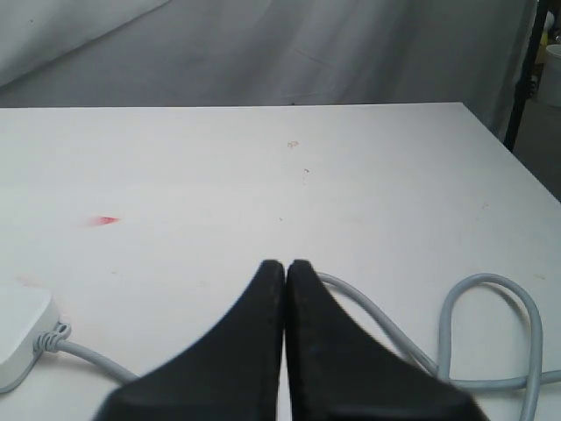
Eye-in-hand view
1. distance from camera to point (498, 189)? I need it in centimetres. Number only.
49.0
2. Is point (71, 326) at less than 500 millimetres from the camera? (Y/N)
Y
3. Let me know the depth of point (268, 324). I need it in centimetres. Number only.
8.2
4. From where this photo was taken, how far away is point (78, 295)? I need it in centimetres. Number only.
35.0
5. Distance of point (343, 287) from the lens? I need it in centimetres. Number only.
35.2
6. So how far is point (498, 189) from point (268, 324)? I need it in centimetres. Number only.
47.8
